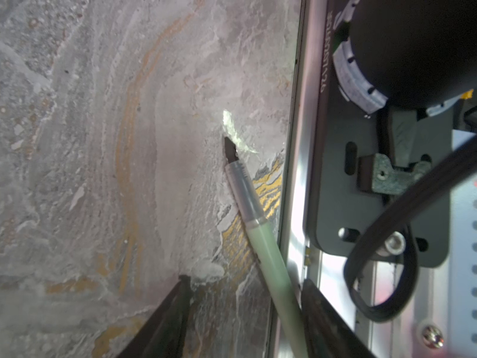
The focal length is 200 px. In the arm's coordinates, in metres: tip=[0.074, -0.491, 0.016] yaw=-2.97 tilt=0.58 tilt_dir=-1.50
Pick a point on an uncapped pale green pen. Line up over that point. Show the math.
Uncapped pale green pen: pixel (266, 248)
Going straight down, the gripper lands at: (243, 285)
Offset right in the picture: about 0.011 m
Offset up in the picture: about 0.018 m
Picture right, in the arm's axes = (cos(yaw), sin(yaw)) = (cos(-2.97), sin(-2.97)) = (-0.985, -0.171)
Picture up, in the arm's axes = (-sin(yaw), cos(yaw)) = (0.171, -0.985)
Move = offset right * picture right + offset up * picture up = 0.011 * (-0.985, -0.171) + 0.018 * (0.171, -0.985) = (-0.008, -0.020) m
Target = tip + move = (0.074, -0.491) + (-0.008, -0.020) = (0.066, -0.511) m
Length of the move = sqrt((-0.008)^2 + (-0.020)^2) = 0.022 m
Lined up to begin with (within 0.02 m)? 0.022 >= 0.02, so no
